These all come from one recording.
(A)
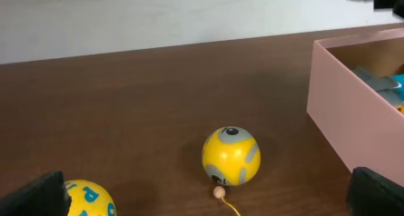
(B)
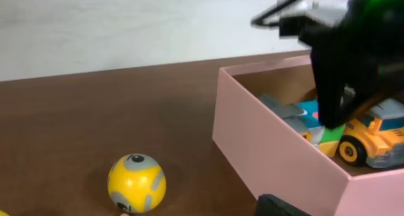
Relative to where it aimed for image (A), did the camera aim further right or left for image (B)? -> Right
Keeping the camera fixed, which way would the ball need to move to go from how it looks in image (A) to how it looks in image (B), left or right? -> Left
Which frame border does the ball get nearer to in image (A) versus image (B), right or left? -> Right
